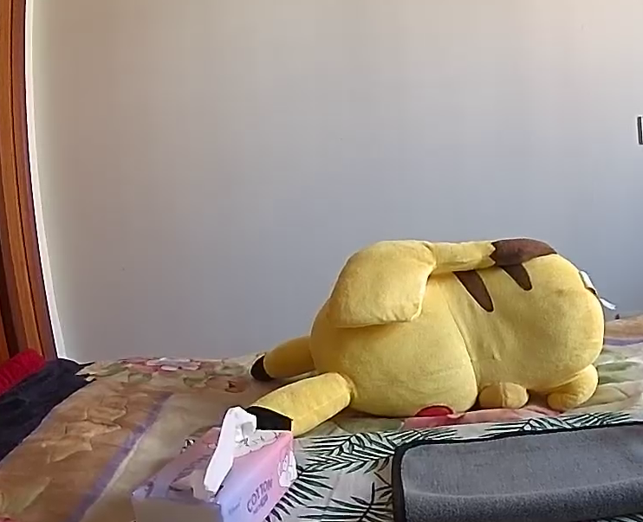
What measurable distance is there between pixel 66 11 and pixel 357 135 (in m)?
1.011

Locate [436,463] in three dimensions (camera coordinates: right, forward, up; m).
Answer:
(0.101, 0.553, -0.181)

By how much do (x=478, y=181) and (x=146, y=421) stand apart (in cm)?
118.7

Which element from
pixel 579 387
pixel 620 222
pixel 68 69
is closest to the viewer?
pixel 579 387

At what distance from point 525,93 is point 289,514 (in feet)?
4.729

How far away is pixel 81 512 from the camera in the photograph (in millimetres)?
562

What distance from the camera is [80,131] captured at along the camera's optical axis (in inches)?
72.04

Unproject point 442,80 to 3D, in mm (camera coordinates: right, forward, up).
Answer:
(303, 1680, 496)

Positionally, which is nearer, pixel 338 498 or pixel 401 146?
pixel 338 498

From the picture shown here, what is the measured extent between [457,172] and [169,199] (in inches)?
31.60

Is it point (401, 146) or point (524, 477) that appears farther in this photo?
point (401, 146)

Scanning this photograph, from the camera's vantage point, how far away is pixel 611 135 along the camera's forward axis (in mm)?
1631

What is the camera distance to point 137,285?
1.862 meters

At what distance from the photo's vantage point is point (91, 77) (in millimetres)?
1808

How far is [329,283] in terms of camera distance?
178.7 centimetres

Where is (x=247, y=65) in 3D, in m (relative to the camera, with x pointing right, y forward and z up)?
(-0.221, 1.743, 0.548)

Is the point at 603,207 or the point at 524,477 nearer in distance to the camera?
the point at 524,477

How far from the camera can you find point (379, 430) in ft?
2.298

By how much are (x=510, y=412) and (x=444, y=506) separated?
0.311 m

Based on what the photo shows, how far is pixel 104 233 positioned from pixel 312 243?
24.77 inches

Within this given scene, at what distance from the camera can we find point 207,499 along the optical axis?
439 millimetres

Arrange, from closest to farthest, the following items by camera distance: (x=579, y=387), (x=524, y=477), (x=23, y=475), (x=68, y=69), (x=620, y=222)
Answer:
1. (x=524, y=477)
2. (x=23, y=475)
3. (x=579, y=387)
4. (x=620, y=222)
5. (x=68, y=69)

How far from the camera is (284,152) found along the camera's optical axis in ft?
5.772
